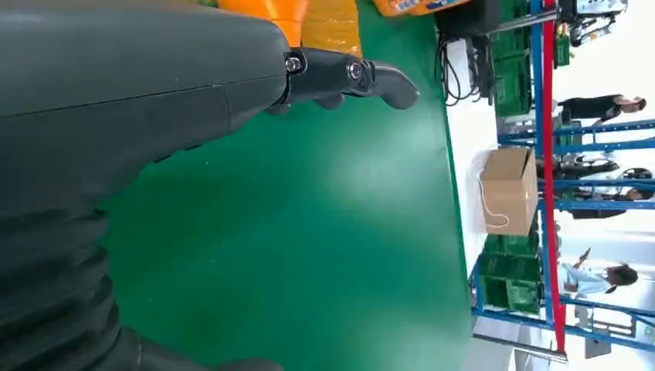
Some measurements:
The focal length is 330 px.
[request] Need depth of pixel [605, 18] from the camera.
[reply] 3.12 metres
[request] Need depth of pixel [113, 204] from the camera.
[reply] 0.22 metres
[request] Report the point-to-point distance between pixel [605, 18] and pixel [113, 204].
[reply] 4.32 metres
